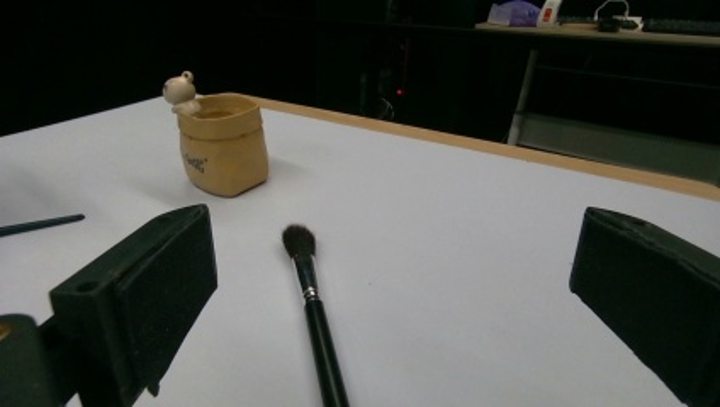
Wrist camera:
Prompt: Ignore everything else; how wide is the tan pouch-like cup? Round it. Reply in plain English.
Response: About 3 inches, judging by the image.

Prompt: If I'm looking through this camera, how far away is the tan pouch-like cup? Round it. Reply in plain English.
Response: Estimated at 13 inches.

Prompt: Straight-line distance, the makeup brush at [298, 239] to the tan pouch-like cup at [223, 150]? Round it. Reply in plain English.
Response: I'd say 5 inches.

